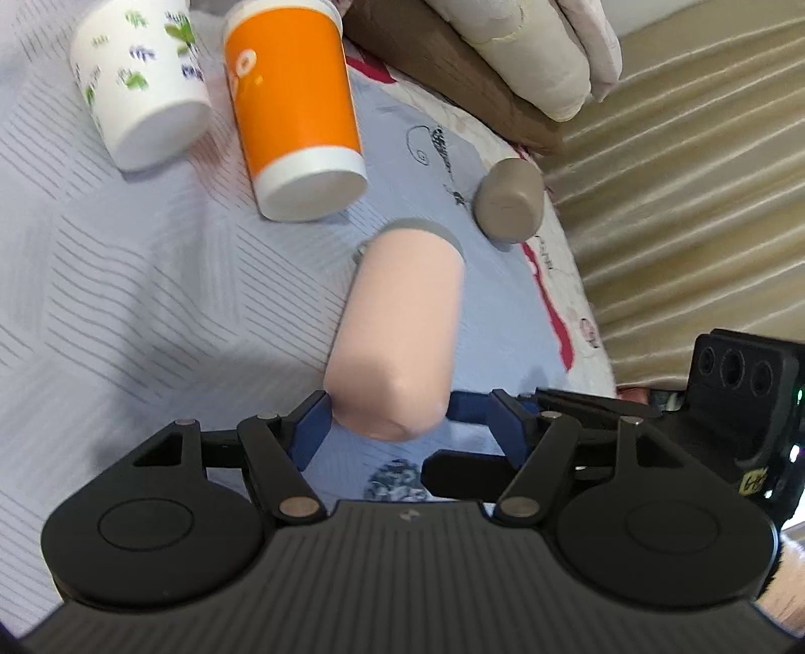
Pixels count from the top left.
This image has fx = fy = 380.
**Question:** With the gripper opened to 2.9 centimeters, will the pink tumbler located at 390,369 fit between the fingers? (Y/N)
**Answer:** N

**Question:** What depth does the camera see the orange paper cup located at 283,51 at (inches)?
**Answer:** About 6.3 inches

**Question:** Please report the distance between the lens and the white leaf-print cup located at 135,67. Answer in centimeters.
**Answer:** About 9.7 centimeters

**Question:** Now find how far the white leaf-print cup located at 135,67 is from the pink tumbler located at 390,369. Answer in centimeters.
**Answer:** About 17.2 centimeters

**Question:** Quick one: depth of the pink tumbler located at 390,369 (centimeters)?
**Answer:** About 15.8 centimeters

